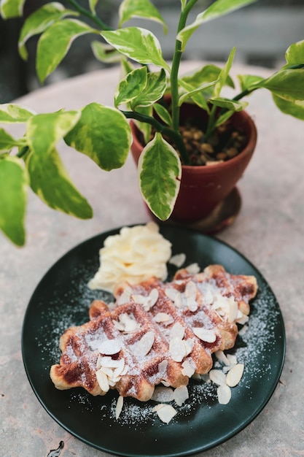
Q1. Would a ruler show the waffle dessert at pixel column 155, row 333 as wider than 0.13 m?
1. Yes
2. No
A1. 2.

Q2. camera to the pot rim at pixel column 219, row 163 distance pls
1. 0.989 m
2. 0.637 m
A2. 2.

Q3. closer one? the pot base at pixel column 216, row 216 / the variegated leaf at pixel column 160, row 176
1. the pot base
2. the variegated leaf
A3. 2.

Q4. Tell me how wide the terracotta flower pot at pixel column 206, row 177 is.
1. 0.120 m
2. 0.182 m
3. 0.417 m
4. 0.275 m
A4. 1.

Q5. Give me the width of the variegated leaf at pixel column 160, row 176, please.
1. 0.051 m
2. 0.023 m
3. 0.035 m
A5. 3.

